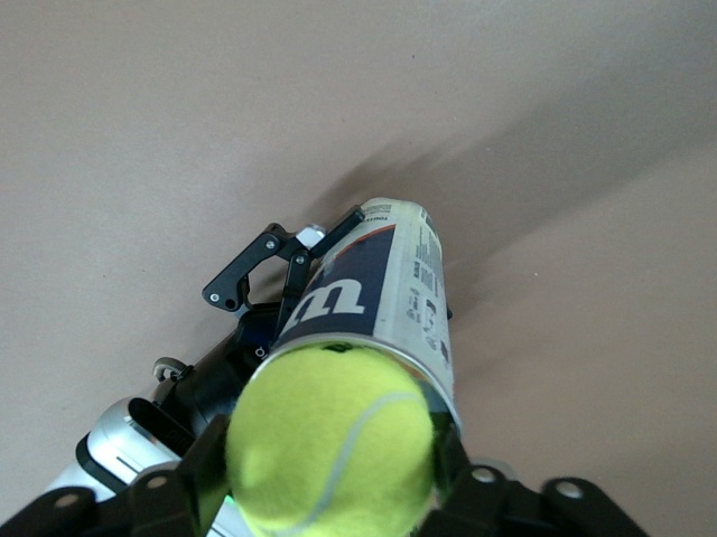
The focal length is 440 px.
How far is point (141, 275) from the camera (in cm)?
37.7
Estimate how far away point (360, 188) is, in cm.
32.2
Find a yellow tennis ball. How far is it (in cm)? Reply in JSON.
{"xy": [329, 435], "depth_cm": 12.2}
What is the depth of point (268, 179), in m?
0.327
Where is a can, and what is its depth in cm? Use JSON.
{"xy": [374, 295], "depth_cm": 17.9}
